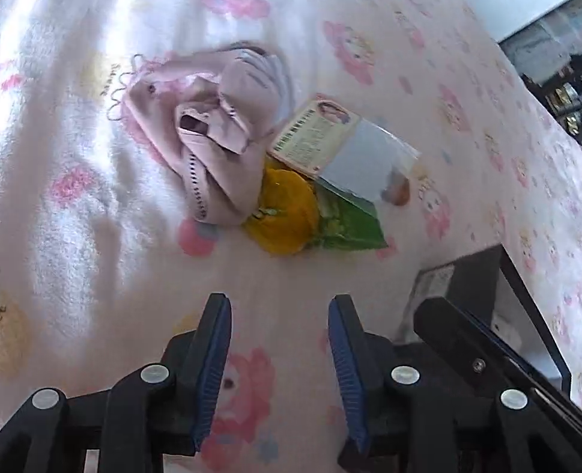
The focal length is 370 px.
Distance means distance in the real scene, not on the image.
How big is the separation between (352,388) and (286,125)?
27.3 cm

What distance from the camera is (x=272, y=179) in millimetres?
288

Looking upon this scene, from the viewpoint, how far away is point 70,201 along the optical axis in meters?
0.193

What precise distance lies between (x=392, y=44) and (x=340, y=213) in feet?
1.055

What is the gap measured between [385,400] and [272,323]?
194 millimetres

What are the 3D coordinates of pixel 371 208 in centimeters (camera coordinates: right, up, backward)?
(6.6, 2.3, -29.8)

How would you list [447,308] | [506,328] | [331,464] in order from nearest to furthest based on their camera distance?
[447,308] < [331,464] < [506,328]

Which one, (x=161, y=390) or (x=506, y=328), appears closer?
(x=161, y=390)

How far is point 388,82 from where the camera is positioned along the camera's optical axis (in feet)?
1.431

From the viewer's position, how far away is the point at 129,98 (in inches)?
8.86

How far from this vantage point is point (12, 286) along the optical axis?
15.6 cm

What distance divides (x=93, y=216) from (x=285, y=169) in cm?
16.0

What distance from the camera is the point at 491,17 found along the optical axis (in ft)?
4.740

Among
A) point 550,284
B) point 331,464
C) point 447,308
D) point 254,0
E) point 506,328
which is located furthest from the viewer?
point 550,284

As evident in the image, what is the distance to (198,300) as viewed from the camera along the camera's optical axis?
0.235 metres

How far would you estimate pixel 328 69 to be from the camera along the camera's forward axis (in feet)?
1.210

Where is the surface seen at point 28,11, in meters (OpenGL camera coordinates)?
(-0.185, 0.156, -0.175)

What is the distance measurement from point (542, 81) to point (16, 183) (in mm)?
2251

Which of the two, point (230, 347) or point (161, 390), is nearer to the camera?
point (161, 390)

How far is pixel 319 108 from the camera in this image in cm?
34.7

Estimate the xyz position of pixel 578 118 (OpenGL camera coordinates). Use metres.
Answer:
(1.722, 0.656, -1.621)

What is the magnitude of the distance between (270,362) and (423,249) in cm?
22.8

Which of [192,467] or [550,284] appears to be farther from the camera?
[550,284]
